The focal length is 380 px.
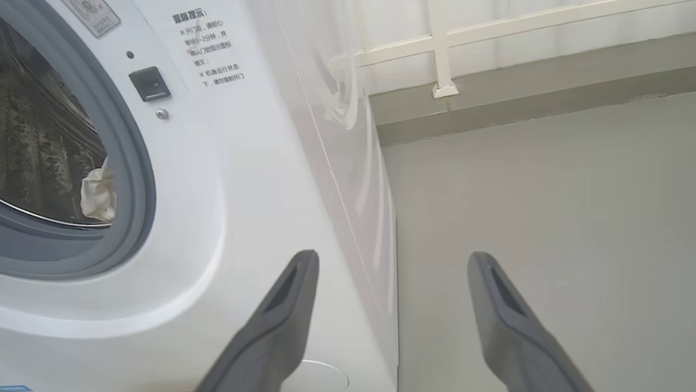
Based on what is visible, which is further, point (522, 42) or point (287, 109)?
point (522, 42)

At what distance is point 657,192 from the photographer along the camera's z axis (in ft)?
2.050

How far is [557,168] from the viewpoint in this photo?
2.480ft

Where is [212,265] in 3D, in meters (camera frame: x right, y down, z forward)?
(-0.128, 0.067, 0.370)

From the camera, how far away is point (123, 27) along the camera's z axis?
264 millimetres

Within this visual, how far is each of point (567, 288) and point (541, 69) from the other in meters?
0.677

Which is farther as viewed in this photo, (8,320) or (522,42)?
(522,42)

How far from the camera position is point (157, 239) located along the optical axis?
383 mm

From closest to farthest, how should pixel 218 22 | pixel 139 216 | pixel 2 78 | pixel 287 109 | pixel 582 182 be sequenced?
pixel 218 22 < pixel 287 109 < pixel 139 216 < pixel 2 78 < pixel 582 182

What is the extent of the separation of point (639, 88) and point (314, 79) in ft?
2.971

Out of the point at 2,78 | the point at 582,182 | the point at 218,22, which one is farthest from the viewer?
the point at 582,182

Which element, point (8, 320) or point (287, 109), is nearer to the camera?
point (287, 109)

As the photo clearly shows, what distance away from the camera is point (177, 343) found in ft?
1.469

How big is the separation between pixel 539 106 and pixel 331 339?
2.603 feet

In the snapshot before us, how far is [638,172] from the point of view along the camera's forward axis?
675 mm

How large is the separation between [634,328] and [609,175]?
0.342 metres

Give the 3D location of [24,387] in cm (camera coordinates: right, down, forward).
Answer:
(-45.8, 27.1, 54.9)

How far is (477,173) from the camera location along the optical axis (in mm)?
817

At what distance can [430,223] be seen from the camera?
2.444ft

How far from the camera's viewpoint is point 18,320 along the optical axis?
46.5 centimetres

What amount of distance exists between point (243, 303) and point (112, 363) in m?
0.232

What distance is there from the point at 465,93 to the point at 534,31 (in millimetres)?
250

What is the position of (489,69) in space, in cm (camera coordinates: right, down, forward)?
(40.3, -35.9, 104.2)
